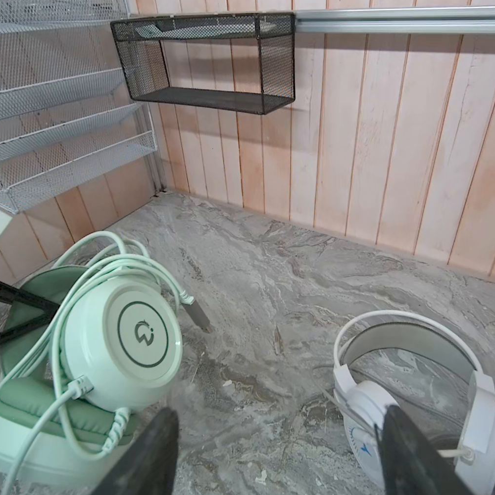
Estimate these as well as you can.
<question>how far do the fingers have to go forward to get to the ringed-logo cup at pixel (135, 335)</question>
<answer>Roughly 13.5 cm.</answer>
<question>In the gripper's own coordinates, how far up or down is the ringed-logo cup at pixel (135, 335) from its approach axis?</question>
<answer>9.2 cm down.</answer>
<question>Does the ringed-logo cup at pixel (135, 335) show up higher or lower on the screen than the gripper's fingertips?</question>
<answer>Higher.</answer>
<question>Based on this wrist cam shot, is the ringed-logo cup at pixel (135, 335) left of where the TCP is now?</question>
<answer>Yes</answer>
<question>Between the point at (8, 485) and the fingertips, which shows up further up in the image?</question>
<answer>The fingertips.</answer>
